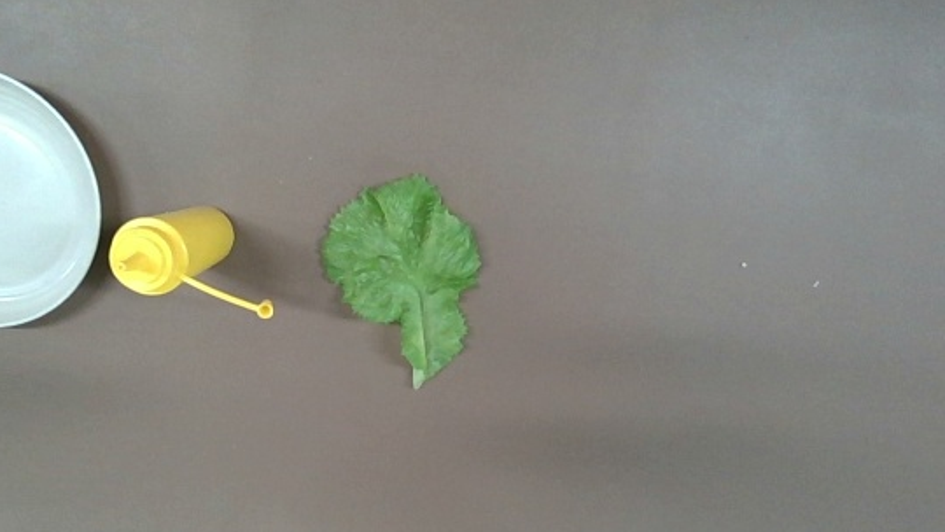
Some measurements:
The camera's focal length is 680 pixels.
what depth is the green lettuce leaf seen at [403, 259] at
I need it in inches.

21 inches

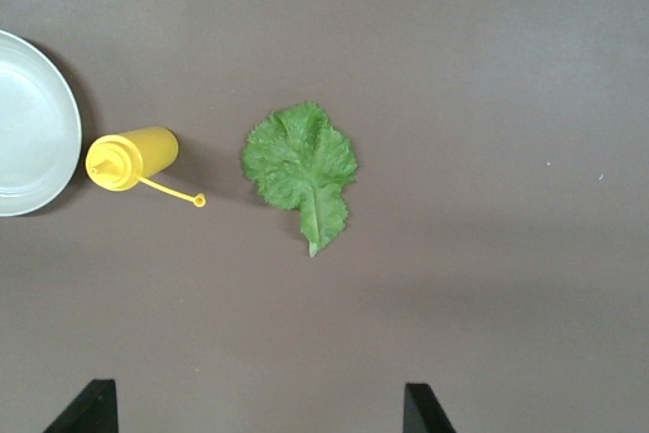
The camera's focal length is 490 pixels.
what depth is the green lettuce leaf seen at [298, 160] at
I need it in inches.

21 inches

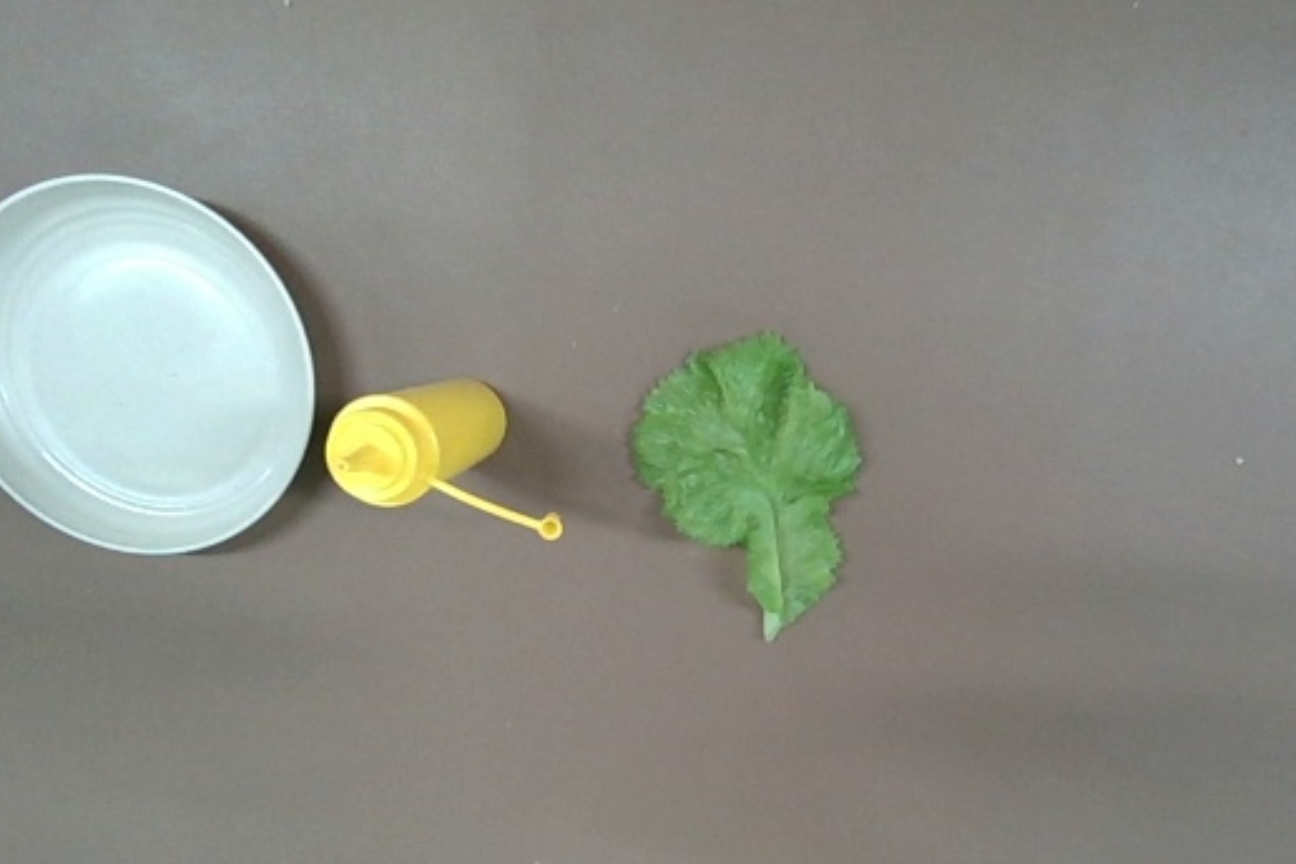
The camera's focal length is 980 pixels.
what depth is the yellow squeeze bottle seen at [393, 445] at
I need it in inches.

16 inches

